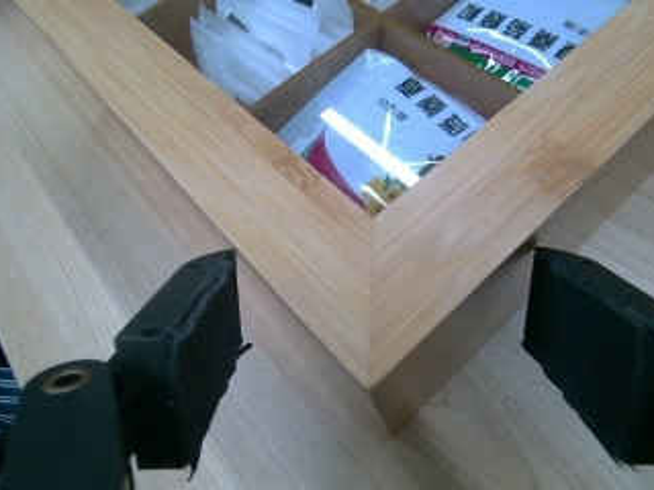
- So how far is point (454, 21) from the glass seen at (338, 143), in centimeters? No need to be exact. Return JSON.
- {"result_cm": null}
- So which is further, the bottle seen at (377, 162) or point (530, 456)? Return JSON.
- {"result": null}
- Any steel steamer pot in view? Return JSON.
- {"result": false}
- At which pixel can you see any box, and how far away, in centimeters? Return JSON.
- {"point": [393, 297], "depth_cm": 8}
